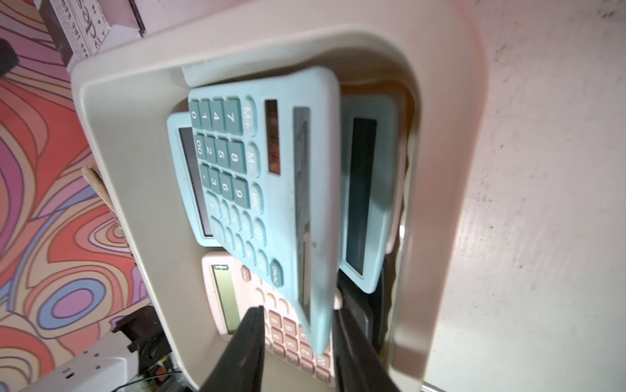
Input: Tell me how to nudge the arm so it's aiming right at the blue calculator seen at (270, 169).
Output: Left: 1.7 cm and up: 4.9 cm.
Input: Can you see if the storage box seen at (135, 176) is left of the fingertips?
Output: Yes.
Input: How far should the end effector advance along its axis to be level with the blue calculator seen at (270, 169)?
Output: ~4.4 cm.
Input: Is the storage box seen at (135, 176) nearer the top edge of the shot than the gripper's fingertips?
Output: Yes.
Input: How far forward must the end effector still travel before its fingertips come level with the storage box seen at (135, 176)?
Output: ~9.4 cm.
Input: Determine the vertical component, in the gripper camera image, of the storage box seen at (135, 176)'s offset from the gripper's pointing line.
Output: Up: 2.5 cm.
